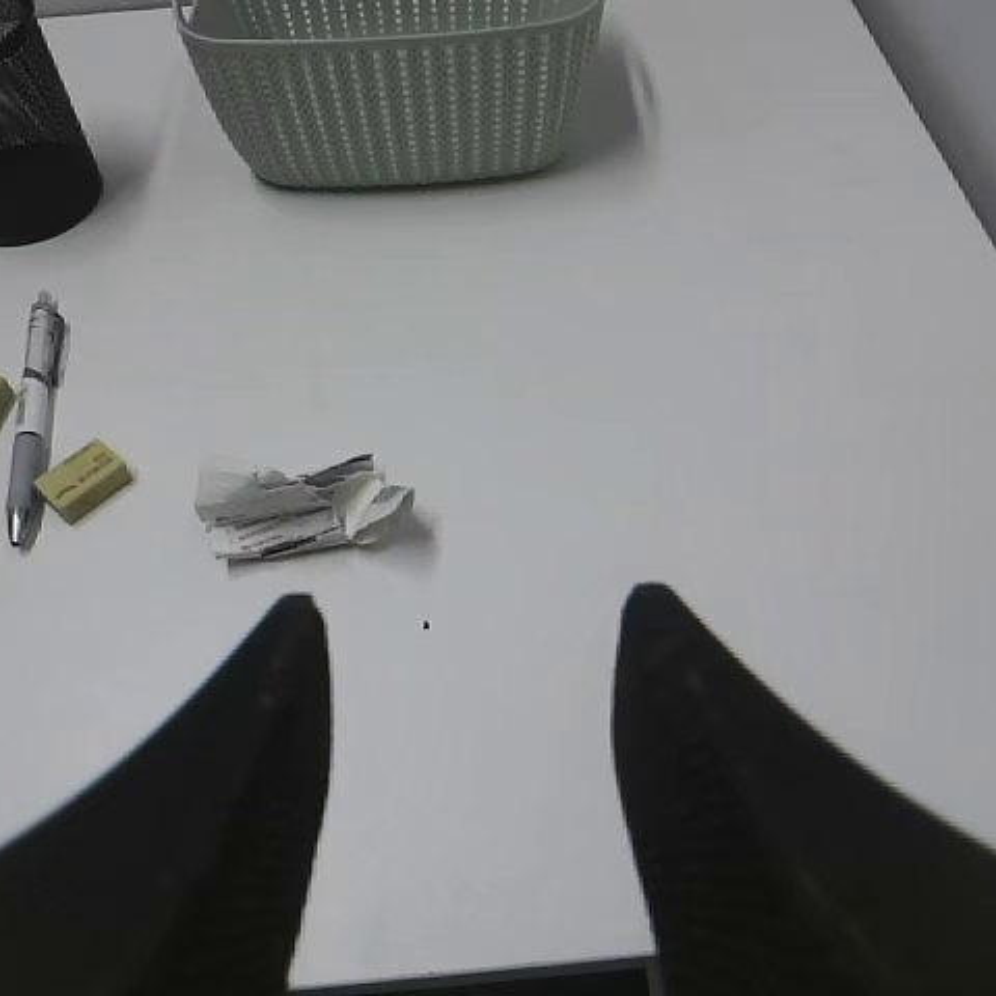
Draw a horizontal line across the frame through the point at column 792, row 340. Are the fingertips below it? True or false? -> True.
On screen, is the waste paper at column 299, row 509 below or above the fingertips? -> Above.
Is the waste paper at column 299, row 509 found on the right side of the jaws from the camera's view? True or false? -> False.
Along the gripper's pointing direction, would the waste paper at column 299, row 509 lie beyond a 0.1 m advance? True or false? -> True.
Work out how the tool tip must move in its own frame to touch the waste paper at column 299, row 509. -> Left 0.063 m, down 0.104 m, forward 0.247 m.
